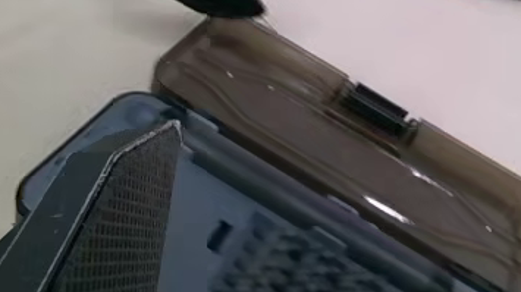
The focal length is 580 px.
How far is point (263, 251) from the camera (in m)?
0.217
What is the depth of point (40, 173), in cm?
20.1
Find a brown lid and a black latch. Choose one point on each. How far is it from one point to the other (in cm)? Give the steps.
Brown lid: pixel (429, 190), depth ~ 29.1 cm
Black latch: pixel (370, 106), depth ~ 31.1 cm
Gap in the image plane ~ 5.0 cm
Depth gap = 31.1 - 29.1 = 2.0 cm
Total distance = sqrt(gap in the image plane**2 + depth gap**2) = sqrt(5.0**2 + 2.0**2) = 5.4 cm
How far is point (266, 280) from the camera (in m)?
0.207
